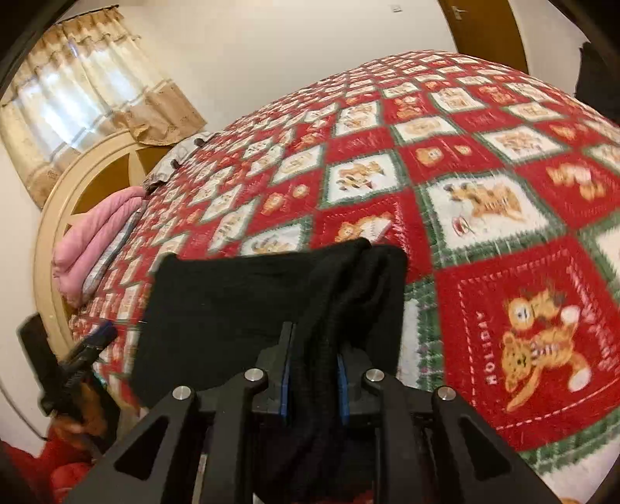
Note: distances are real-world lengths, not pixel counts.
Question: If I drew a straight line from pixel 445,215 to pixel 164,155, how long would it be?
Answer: roughly 1840 millimeters

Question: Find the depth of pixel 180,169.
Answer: roughly 1073 millimeters

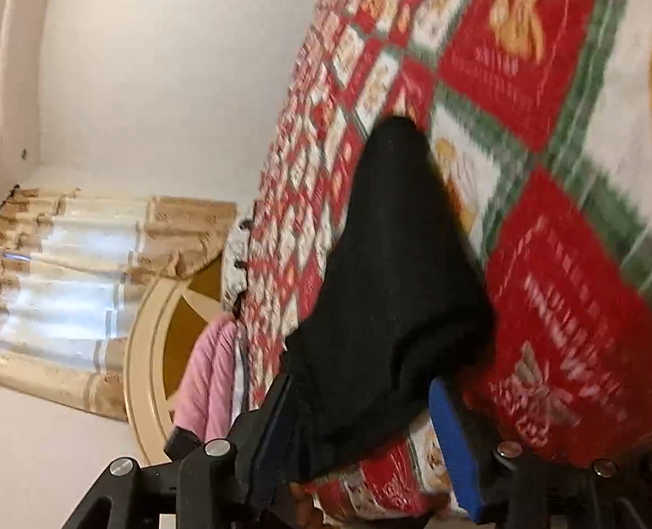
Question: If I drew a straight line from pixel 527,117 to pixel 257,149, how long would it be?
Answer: roughly 2480 millimeters

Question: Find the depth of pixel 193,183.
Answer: roughly 2408 millimeters

